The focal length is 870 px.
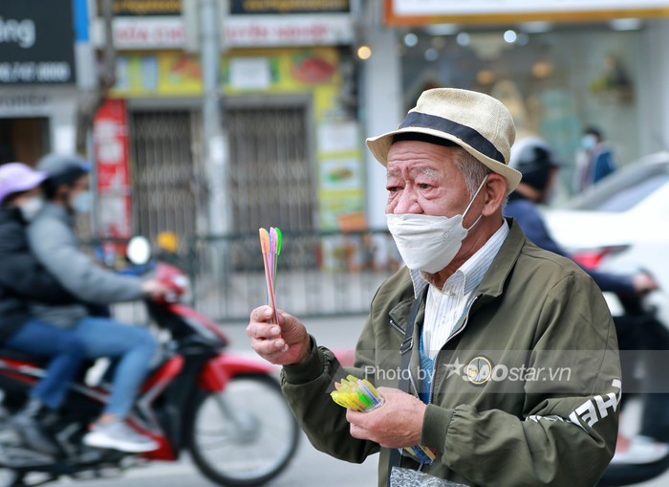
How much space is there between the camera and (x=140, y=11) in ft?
44.4

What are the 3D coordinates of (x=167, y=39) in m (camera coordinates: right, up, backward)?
(-2.60, 3.17, -13.57)

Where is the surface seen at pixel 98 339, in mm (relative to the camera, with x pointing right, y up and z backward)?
(-1193, -484, -4414)

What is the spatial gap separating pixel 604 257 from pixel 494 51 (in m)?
10.5

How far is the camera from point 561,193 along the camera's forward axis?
1466cm

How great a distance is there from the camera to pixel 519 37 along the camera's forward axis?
1484 cm

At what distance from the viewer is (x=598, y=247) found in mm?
5055

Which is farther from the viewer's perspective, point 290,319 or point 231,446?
point 231,446

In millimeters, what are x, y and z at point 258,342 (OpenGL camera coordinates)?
(-163, -211, -1870)

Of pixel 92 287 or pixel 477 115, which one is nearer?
pixel 477 115

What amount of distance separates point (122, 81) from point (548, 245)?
35.1 feet

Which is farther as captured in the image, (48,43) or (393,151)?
(48,43)

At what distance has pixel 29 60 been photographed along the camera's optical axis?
13148 millimetres

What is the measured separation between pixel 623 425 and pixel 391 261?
575 cm

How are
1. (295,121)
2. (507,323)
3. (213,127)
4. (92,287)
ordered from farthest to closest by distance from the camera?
(295,121) > (213,127) > (92,287) > (507,323)

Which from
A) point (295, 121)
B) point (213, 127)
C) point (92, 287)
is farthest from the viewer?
point (295, 121)

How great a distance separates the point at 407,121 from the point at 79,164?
125 inches

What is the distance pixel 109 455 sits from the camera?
4414mm

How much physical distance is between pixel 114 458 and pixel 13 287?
39.3 inches

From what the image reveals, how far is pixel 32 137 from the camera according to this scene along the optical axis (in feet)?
46.2

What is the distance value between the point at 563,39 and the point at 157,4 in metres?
6.87

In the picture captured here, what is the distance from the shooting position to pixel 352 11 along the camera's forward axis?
1402 centimetres

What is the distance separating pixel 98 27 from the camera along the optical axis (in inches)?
528
